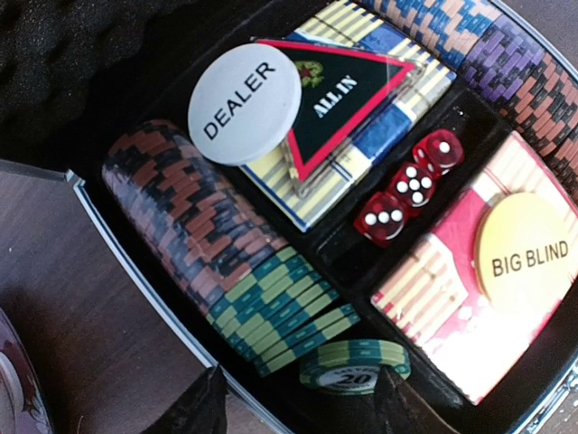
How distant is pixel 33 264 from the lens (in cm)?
14.6

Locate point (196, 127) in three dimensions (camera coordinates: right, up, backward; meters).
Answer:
(-0.038, 0.038, -0.108)

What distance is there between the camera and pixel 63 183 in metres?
0.148

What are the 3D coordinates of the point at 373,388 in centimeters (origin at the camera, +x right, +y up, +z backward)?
(3.0, -6.3, -10.4)

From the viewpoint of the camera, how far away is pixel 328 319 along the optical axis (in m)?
0.086

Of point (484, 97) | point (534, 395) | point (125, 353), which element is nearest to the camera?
point (534, 395)

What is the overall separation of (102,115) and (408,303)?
0.137 metres

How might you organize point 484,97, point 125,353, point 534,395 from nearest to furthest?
point 534,395
point 484,97
point 125,353

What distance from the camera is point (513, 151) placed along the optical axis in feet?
0.321

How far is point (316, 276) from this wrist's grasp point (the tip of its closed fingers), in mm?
37

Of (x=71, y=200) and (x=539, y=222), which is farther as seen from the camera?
(x=71, y=200)

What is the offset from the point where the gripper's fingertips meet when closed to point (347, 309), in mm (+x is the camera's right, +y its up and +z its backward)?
(15, 26, 0)

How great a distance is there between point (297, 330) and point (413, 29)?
0.419 feet

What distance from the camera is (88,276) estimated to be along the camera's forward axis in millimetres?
140

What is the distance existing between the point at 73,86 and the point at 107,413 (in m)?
0.171

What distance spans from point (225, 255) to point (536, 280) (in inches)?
4.41

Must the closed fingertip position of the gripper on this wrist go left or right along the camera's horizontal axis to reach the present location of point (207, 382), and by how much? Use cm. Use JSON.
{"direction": "left", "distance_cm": 2.8}

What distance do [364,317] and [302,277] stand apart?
0.032 m

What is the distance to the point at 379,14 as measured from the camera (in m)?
0.114

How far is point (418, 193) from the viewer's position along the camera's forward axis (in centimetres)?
10.5

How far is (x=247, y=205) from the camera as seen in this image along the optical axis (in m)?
0.102

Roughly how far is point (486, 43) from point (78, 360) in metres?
0.258

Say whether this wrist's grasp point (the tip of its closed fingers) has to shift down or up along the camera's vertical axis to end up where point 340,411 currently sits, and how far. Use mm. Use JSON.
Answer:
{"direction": "down", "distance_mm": 21}

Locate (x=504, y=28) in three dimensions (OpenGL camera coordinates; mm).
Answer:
(83, 79, -84)

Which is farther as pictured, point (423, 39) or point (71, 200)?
point (71, 200)

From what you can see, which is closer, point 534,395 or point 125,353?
point 534,395

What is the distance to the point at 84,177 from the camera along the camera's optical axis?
0.107 m
